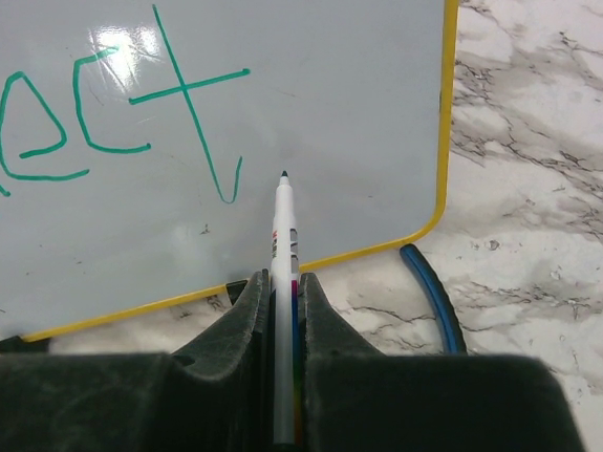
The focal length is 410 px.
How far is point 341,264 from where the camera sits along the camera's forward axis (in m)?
0.276

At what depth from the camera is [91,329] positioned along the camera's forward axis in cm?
27.6

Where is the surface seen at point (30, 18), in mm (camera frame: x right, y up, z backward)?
(-98, 75, -149)

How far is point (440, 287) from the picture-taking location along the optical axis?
246 mm

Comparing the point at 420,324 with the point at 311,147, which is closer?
the point at 311,147

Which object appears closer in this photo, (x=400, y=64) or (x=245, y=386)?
(x=245, y=386)

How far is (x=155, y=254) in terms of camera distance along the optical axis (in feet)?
0.753

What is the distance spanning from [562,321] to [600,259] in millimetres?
51

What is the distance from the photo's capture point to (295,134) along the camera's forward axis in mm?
198

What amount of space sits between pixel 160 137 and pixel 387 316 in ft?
0.557

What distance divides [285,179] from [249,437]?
0.132 meters

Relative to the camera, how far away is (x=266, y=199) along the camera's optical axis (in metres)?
0.220

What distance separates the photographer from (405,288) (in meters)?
0.265

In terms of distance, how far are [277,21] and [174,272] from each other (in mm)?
147

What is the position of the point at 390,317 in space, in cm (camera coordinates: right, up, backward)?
(5.7, -5.8, -26.0)

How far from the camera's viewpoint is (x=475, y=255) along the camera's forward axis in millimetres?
270

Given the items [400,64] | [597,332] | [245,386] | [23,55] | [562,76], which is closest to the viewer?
[245,386]

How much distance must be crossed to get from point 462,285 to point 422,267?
0.033m

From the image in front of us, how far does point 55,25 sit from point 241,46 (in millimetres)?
69

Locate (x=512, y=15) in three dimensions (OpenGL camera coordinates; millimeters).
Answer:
(183, 183, -352)

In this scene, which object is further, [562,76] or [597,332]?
[562,76]

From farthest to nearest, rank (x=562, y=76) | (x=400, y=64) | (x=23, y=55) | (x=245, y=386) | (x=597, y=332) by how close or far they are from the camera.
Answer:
(x=562, y=76)
(x=597, y=332)
(x=400, y=64)
(x=23, y=55)
(x=245, y=386)

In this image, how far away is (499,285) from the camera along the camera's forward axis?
260mm
